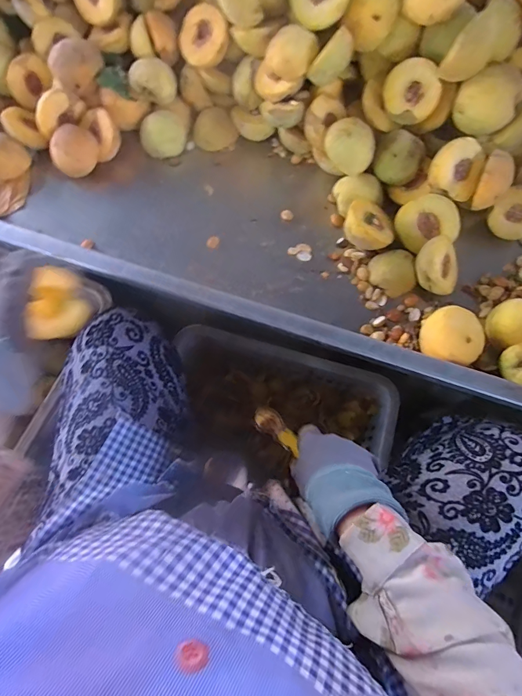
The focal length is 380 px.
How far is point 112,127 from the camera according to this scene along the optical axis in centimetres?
51.6

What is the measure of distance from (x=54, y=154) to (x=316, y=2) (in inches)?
14.66

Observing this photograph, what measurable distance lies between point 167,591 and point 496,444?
32.4 cm

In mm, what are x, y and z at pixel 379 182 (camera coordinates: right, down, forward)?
(155, -215, 494)

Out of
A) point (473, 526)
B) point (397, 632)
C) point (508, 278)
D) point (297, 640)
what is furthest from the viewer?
point (508, 278)

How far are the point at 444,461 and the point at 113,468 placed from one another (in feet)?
1.174

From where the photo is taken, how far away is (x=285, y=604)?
0.260 meters

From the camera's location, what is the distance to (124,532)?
0.274 metres

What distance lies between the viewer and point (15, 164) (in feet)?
1.771

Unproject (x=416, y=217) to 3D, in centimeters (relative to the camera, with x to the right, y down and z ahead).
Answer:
(19.0, -16.0, 46.4)

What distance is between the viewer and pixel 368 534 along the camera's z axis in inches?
11.79

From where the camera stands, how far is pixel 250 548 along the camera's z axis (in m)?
0.348

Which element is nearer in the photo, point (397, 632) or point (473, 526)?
point (397, 632)

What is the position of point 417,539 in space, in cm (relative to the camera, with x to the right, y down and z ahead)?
(12.2, 14.9, 29.4)

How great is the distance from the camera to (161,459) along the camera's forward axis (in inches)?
17.94

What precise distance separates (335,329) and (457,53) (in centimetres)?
32.3

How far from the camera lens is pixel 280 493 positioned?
0.459 meters

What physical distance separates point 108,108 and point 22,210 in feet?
0.606

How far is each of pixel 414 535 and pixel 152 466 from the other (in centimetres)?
29.1

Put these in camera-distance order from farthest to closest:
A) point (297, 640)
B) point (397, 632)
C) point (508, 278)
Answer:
point (508, 278)
point (397, 632)
point (297, 640)

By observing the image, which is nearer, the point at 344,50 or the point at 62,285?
the point at 62,285

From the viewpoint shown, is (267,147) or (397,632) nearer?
(397,632)

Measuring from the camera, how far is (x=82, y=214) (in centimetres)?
51.7
